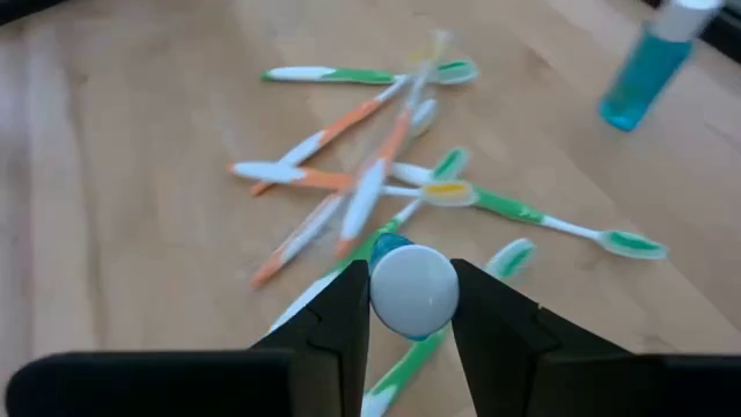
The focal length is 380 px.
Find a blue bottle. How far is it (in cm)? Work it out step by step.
Location: (662, 50)
Edge pixels: (637, 43), (677, 69)
Span in the image = √((677 - 637)² + (69 - 43)²) = 48 px
True span ≈ 2.8 cm
Distance = focal length · true span / span in the image = 380 · 2.8 / 48 = 22.2 cm
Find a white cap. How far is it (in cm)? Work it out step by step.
Location: (412, 277)
Edge pixels: (414, 244), (414, 338)
Span in the image = 338 - 244 = 94 px
True span ≈ 2.3 cm
Distance = focal length · true span / span in the image = 380 · 2.3 / 94 = 9.3 cm
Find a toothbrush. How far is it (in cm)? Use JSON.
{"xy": [374, 173], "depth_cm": 24.3}
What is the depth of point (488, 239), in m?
0.240
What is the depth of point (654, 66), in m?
0.224
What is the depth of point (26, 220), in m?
0.290
